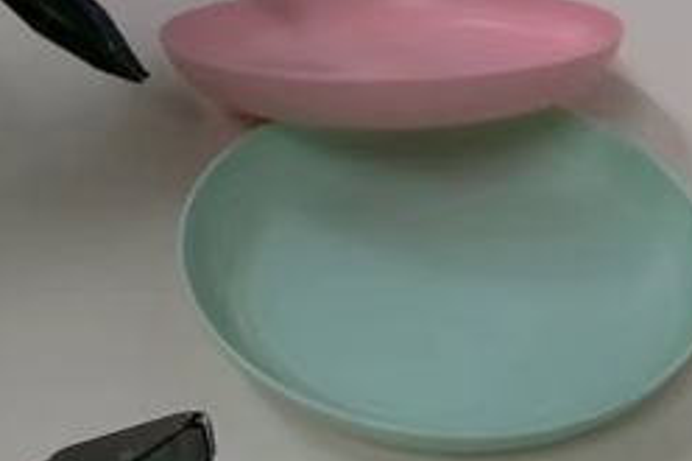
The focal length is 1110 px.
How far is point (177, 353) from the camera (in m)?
0.36
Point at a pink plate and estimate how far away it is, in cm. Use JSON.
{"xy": [347, 40], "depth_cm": 49.0}
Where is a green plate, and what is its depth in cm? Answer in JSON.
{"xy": [484, 286], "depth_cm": 39.2}
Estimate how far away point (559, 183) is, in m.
0.43
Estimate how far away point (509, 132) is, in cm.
45.1
